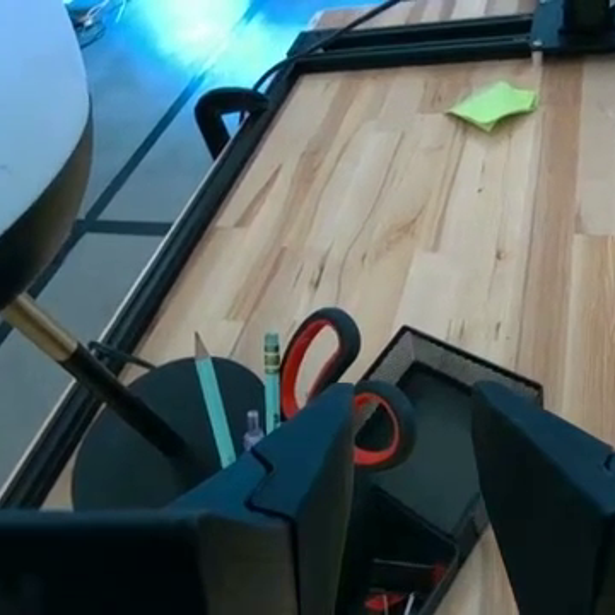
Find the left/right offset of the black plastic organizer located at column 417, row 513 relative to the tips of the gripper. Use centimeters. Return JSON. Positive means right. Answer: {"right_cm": 2.1}
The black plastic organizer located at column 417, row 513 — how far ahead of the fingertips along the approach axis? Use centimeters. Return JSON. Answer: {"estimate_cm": 17.9}
